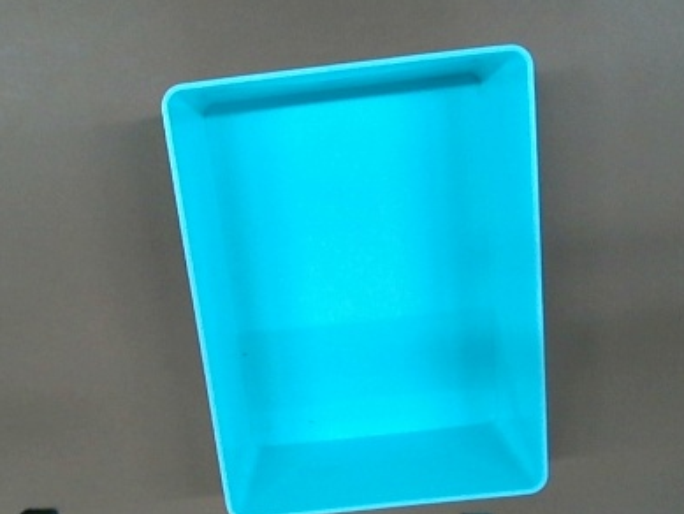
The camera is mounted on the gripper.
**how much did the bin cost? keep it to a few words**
can't tell from the photo

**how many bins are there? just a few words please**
just one

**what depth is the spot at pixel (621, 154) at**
The camera is 55.0 centimeters from the spot at pixel (621, 154).

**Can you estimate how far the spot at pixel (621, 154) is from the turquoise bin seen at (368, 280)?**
approx 22.4 centimeters

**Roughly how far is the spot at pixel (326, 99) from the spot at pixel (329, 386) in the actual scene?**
It's about 23.6 centimeters.

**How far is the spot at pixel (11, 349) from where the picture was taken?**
Depth: 56.3 centimeters.

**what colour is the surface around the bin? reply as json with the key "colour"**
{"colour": "grey"}

